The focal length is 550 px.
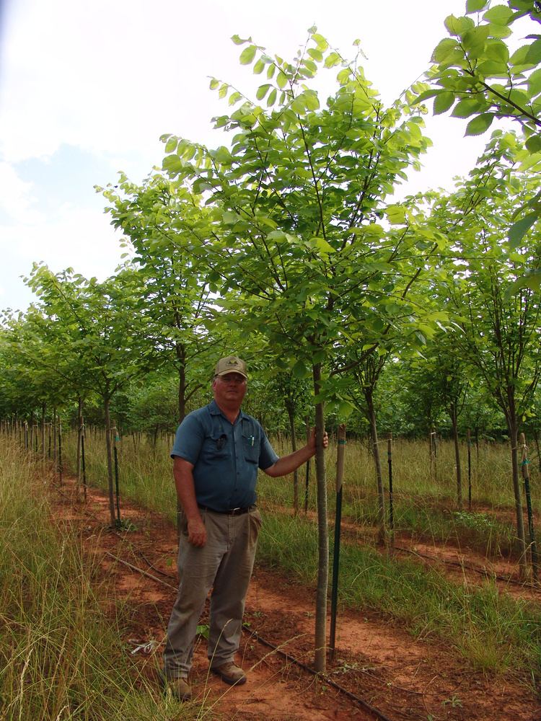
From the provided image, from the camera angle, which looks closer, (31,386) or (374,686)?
(374,686)

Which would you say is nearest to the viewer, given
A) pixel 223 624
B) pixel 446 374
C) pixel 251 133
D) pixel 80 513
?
pixel 251 133

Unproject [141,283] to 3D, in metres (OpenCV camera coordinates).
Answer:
(-1.58, -0.94, 6.71)

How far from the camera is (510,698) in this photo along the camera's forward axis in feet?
11.6

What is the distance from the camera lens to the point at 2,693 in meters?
2.66

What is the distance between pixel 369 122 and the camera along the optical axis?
3.42 meters

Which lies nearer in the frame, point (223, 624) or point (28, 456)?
point (223, 624)

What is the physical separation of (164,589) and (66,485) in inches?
329

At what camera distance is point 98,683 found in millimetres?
3037

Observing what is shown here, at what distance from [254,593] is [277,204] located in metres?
4.07

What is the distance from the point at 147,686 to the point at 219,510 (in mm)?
1083

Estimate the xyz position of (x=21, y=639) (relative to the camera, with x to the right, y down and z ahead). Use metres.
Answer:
(-1.42, 1.59, 3.13)

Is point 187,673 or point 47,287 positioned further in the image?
point 47,287

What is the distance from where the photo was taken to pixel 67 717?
266 centimetres

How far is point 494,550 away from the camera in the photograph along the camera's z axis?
7129 millimetres

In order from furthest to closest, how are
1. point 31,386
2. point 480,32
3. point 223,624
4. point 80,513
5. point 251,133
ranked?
point 31,386 > point 80,513 > point 223,624 > point 251,133 > point 480,32

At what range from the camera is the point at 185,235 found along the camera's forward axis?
384cm

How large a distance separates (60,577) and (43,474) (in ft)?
22.8

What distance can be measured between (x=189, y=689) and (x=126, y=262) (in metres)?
5.53

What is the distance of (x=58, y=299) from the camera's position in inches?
325

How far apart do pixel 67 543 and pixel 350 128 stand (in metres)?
3.79

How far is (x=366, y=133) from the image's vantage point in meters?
3.50

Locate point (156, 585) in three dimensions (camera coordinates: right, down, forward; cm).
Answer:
(-119, 236, 573)
